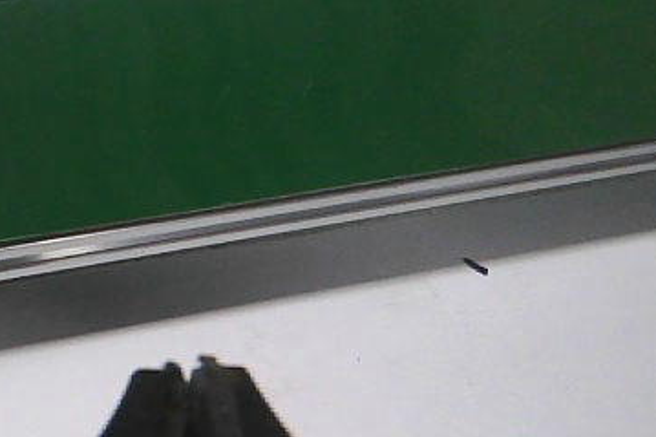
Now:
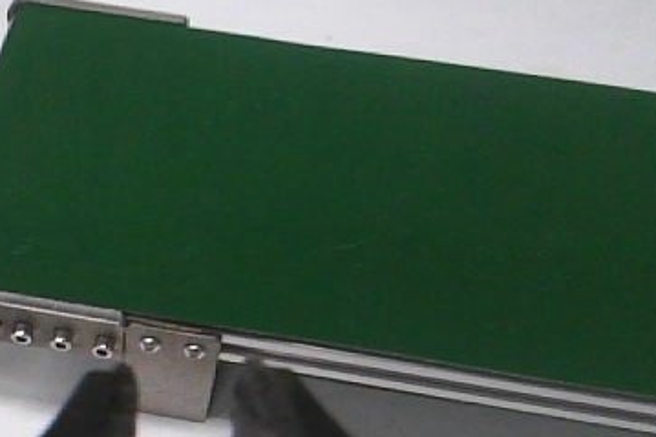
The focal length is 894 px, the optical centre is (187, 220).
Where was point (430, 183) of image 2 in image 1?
[32, 95]
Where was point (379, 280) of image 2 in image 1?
[3, 185]
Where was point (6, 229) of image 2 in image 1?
out of view
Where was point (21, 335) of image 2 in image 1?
out of view
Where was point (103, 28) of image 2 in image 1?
out of view
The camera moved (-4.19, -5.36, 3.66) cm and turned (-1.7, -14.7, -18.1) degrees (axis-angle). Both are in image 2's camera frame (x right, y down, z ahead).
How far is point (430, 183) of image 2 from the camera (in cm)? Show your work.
In image 1: (32, 95)
Lens distortion: small
Corrected for the turn = (32, 95) rotated by (1.7, 14.7, 18.1) degrees = (310, 63)
Disparity in x = 310 - 430 = -120 px
Pixels from centre = 310 - 187 = 123 px
Depth = (focal length × move right - pixels from centre × move ahead) / disparity = (894 × (-4.19) - 123 × 3.66) / (-120) = (-3745.86 - 450.18) / (-120) = -4196.04 / (-120) = 35.0 cm
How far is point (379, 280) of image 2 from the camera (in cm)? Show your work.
In image 1: (3, 185)
Lens distortion: small
Corrected for the turn = (3, 185) rotated by (1.7, 14.7, 18.1) degrees = (255, 141)
Disparity in y = 141 - 280 = -139 px
Pixels from centre = 141 - 220 = -79 px
Depth = (focal length × move down - pixels from centre × move ahead) / disparity = (894 × (-5.36) - (-79) × 3.66) / (-139) = (-4791.84 - (-289.14)) / (-139) = -4502.7 / (-139) = 32.4 cm
